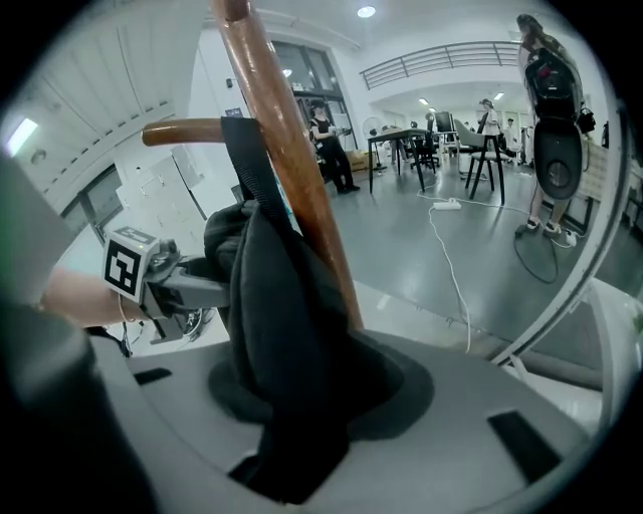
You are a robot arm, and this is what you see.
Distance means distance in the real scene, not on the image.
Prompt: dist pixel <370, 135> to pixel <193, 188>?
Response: Roughly 4.24 meters.

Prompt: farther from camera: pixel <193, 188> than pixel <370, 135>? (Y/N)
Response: N

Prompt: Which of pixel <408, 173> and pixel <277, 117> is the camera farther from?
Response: pixel <408, 173>

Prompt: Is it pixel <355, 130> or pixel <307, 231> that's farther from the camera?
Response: Looks like pixel <355, 130>.

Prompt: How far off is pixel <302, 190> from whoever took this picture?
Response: Its depth is about 0.10 meters.

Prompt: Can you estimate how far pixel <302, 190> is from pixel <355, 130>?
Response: Approximately 5.76 meters.

